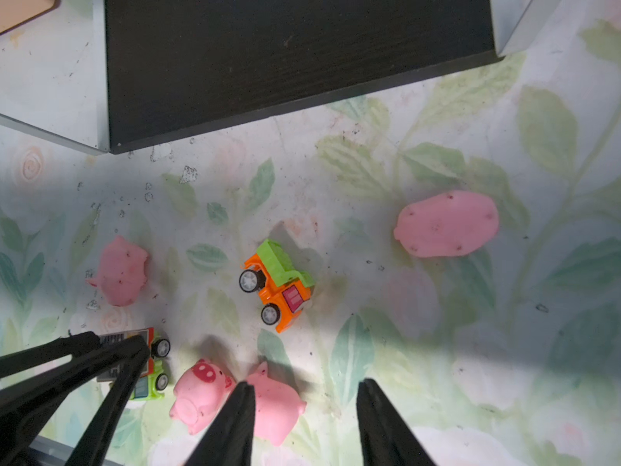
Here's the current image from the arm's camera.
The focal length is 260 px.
Going 5.1 cm along the direction the fingers point: short of the orange-and-green truck at (270, 275) still? Write 1 for yes and 0 for no.
1
Align with the orange-and-green truck at (270, 275): left or right?
left
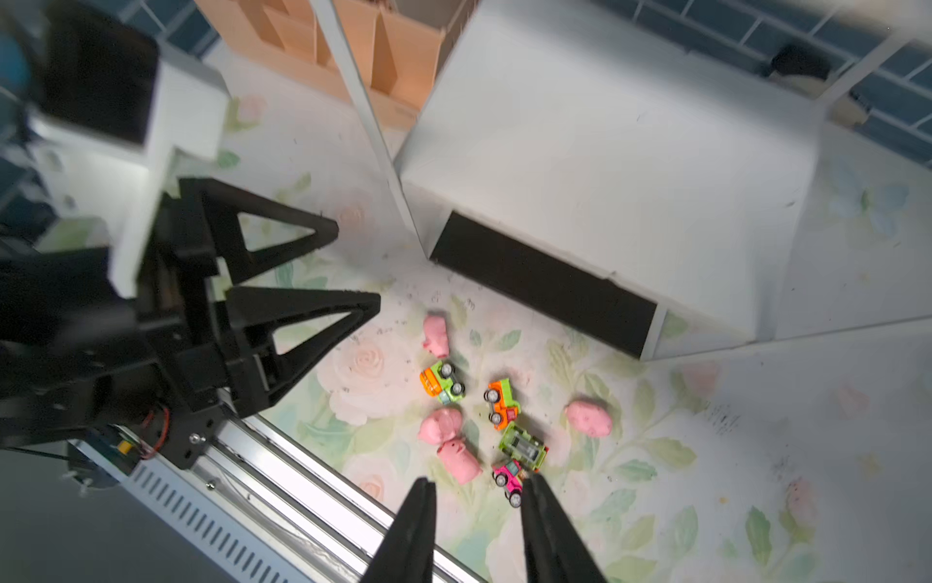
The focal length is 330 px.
Going 40 cm along the direction the fingers point: short of the pink toy at (461, 464) still? Write 1 for yes and 0 for no.
0
Align with the pink pig at (435, 324): left or right?
left
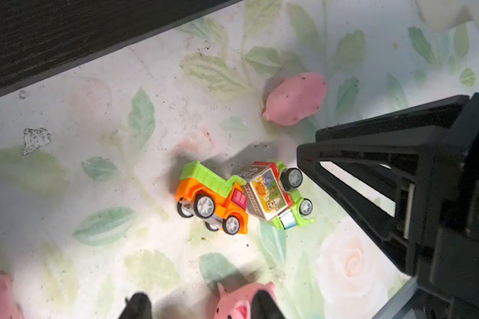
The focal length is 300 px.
Going 5 cm along the direction the fingers point: short of the small toy truck at (260, 191) still? Write 1 for yes and 0 for no.
1
Align with the small toy truck at (260, 191): left or right?
right
